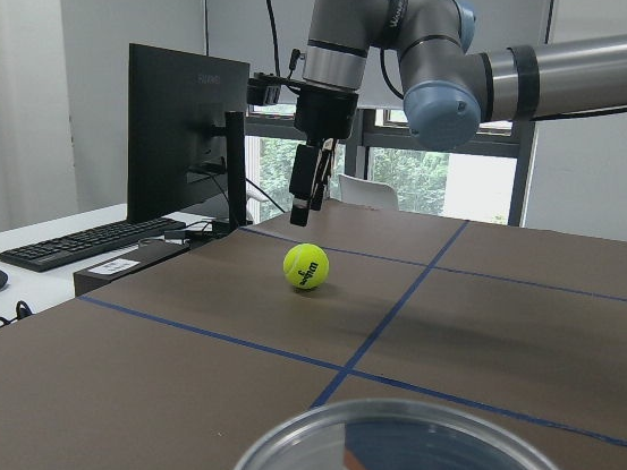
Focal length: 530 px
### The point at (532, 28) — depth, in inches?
approximately 87.6in

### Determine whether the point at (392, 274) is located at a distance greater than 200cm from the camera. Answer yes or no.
no

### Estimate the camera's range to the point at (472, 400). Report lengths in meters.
approximately 0.520m

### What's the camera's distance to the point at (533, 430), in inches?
approximately 18.7in

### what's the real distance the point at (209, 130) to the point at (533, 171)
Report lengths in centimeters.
approximately 159.4cm

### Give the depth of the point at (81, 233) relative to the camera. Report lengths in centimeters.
approximately 128.3cm

